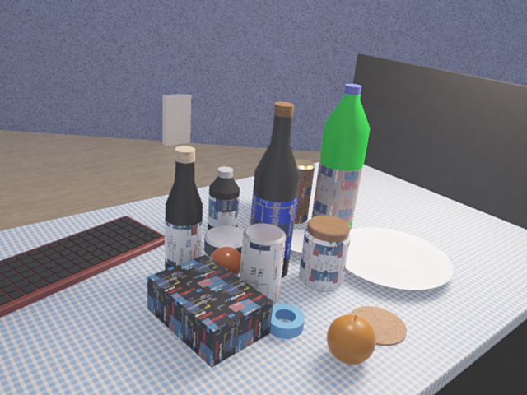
how far apart the jar seen at (324, 253) and the coaster seen at (383, 324)
About 5.6 inches.
The box seen at (209, 308) — how wide is it in reality?
Best guess: 4.7 inches.
Is the jar seen at (324, 253) more than 1.6 inches wide, edge to edge? Write 1 for yes and 0 for no.
1
So how far away from us is the coaster seen at (383, 324) in this picture?
Maybe 28.8 inches.
how long the jar seen at (324, 253) in real life
Approximately 5.0 inches.
